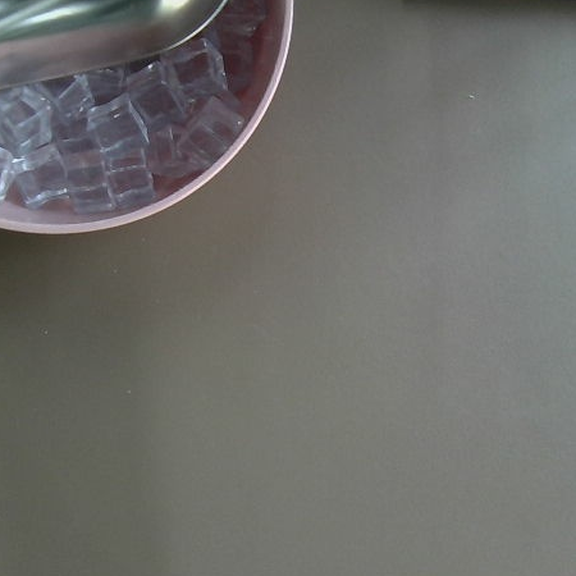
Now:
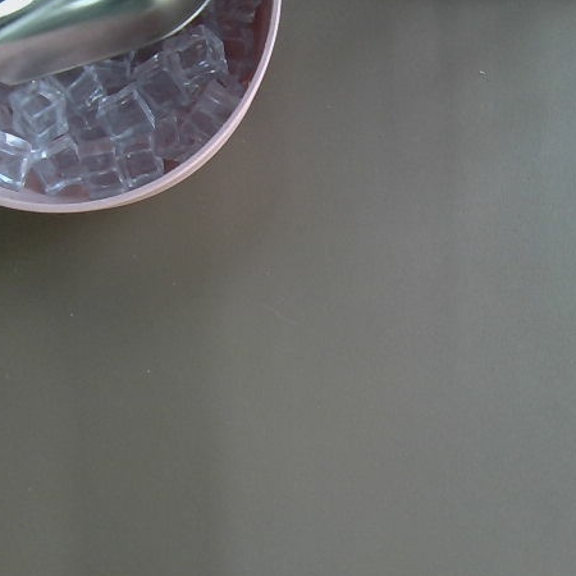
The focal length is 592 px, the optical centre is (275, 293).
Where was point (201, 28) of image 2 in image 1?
[203, 41]
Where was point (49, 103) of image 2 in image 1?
[33, 111]
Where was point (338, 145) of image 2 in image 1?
[329, 163]
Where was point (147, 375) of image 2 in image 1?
[127, 397]
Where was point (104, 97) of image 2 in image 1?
[93, 107]
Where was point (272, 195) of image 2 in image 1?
[261, 212]
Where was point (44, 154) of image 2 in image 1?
[25, 165]
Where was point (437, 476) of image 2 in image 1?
[420, 498]
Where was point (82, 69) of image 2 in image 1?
[73, 78]
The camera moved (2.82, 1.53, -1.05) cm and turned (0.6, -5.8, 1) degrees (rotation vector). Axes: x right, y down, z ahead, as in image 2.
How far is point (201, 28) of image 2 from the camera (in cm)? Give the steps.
Match in image 1: (203, 41)
Lens distortion: small
Corrected for the turn = (203, 41) rotated by (-0.6, 5.8, -1) degrees = (259, 51)
Shift in x = 259 − 201 = 58 px
Pixels from centre = 259 − 275 = -16 px
Depth = (focal length × move right − pixels from centre × move ahead) / shift = (592 × 2.82 − (-16) × (-1.05)) / 58 = (1669.44 − 16.8) / 58 = 1652.64 / 58 = 28.5 cm
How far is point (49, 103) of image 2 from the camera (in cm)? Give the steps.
Match in image 1: (33, 111)
Lens distortion: small
Corrected for the turn = (33, 111) rotated by (-0.6, 5.8, -1) degrees = (98, 128)
Shift in x = 98 − 49 = 49 px
Pixels from centre = 98 − 275 = -177 px
Depth = (focal length × move right − pixels from centre × move ahead) / shift = (592 × 2.82 − (-177) × (-1.05)) / 49 = (1669.44 − 185.85) / 49 = 1483.59 / 49 = 30.3 cm
